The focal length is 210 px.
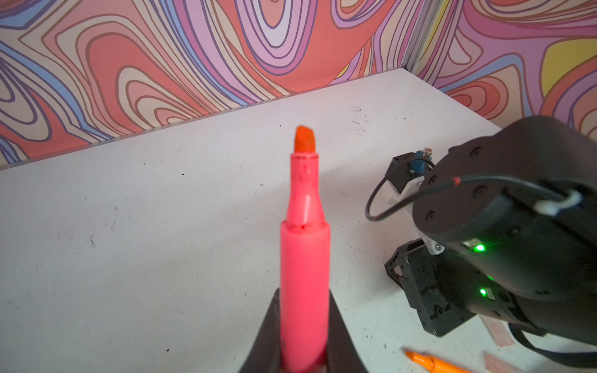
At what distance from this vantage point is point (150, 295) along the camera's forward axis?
0.254 meters

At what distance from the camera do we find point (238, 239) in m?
0.300

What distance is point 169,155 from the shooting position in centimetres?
39.4

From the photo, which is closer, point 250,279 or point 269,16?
point 250,279

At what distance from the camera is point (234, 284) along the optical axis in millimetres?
265

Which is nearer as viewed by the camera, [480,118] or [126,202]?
[126,202]

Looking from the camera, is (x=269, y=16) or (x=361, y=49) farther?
(x=361, y=49)

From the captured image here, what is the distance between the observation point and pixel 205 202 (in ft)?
1.100

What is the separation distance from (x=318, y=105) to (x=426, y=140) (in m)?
0.253

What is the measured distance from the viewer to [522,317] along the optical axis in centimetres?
13.4

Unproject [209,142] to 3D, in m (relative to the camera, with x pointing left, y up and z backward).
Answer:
(0.184, 0.075, -0.419)

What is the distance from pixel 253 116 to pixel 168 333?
38.9 cm

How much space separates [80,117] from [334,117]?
0.503 metres

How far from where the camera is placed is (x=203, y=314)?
244 mm

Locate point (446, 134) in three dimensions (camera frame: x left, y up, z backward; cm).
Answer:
(-32.2, 10.0, -46.3)

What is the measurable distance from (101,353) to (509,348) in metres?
0.446

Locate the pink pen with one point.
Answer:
(305,274)

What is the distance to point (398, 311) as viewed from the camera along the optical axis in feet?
0.833
